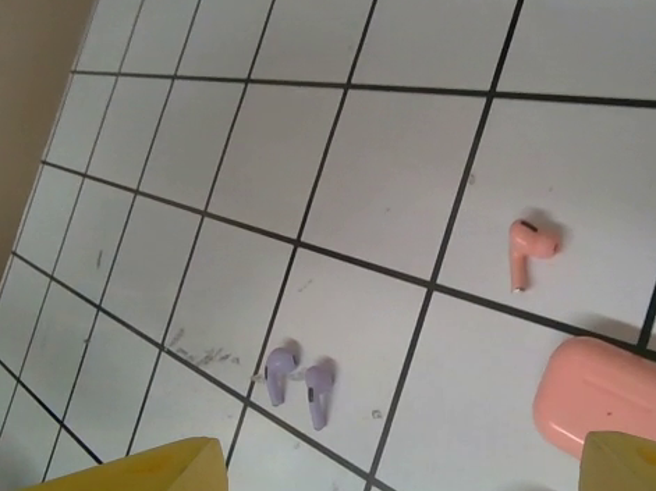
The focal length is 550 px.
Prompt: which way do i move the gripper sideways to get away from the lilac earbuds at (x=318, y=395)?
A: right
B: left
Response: A: right

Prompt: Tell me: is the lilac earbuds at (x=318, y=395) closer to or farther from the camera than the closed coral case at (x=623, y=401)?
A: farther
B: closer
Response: A: farther

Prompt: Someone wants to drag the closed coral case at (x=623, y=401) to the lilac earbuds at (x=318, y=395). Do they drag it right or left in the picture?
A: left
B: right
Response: A: left

